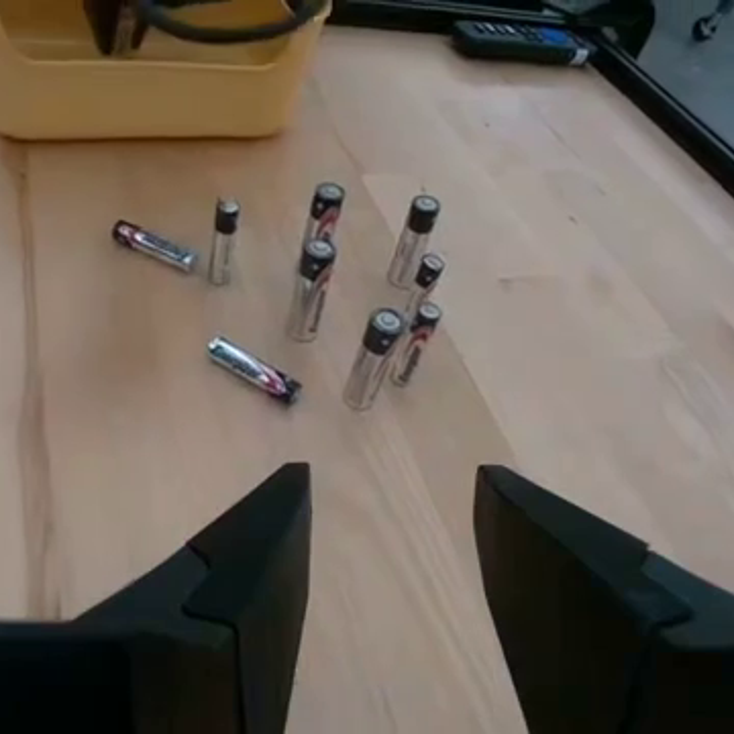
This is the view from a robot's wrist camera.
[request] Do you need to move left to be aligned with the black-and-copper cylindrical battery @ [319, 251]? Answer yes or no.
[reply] Yes
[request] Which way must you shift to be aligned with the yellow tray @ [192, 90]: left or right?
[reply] left
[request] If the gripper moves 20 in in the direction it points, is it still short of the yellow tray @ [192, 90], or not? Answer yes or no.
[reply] No
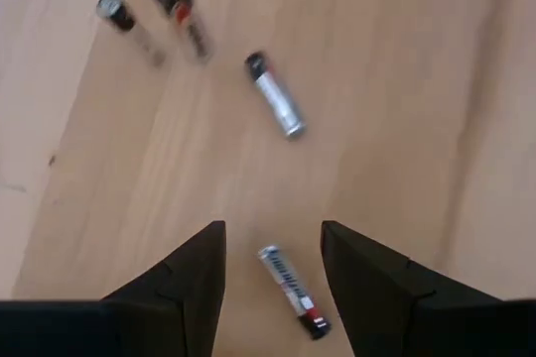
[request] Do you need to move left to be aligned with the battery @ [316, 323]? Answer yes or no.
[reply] No
